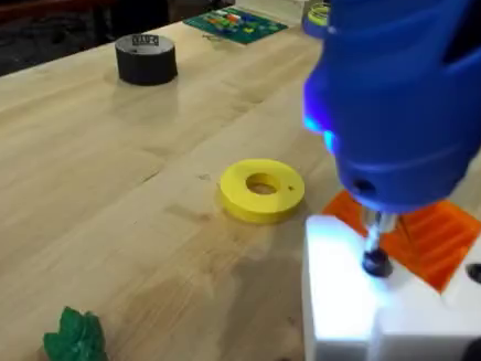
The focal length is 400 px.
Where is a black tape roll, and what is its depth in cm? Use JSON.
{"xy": [145, 51], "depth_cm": 58.8}
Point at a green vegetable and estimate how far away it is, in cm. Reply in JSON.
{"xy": [74, 344], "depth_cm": 25.7}
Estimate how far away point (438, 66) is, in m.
0.102
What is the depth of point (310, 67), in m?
0.732
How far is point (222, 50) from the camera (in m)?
0.748
